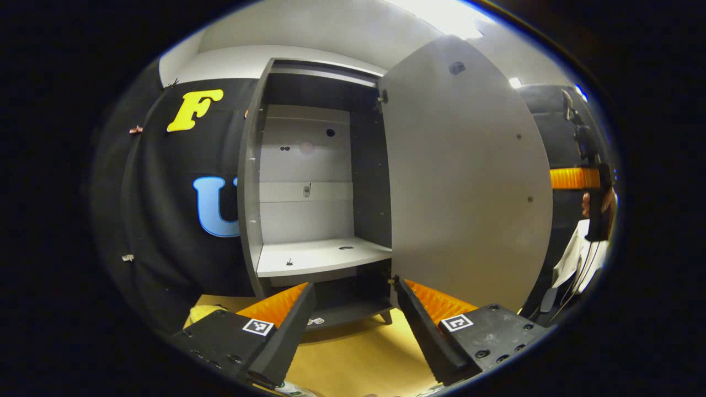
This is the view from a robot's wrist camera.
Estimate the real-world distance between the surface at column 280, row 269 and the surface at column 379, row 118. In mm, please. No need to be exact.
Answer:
531 millimetres
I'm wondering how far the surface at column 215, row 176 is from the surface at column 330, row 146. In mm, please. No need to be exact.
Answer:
533 millimetres
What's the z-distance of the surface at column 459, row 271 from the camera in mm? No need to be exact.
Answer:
258 millimetres
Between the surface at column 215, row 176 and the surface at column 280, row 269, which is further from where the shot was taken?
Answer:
the surface at column 215, row 176
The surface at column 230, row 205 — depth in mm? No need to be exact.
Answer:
630 millimetres
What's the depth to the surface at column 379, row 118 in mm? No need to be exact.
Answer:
479 millimetres
